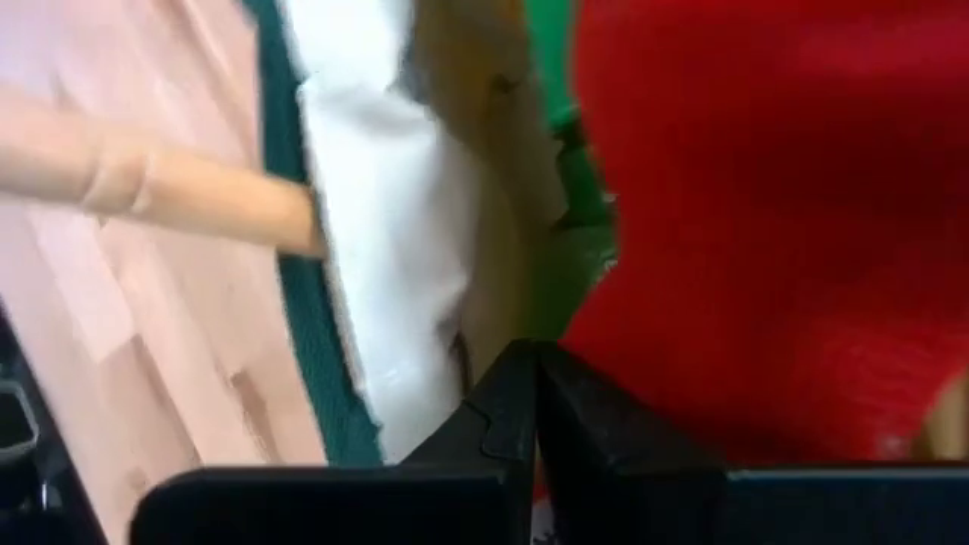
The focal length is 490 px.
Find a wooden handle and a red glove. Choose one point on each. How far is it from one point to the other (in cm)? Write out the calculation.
Wooden handle: pixel (82, 164), depth ≈ 7.8 cm
Red glove: pixel (775, 315), depth ≈ 8.5 cm
Gap in the image plane ≈ 11.7 cm
Depth gap = 8.5 - 7.8 = 0.7 cm
Distance = √(gap in the image plane² + depth gap²) = √(11.7² + 0.7²) = 11.7 cm
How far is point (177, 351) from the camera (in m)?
0.29
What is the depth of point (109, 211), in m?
0.08
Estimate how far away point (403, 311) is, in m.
0.11
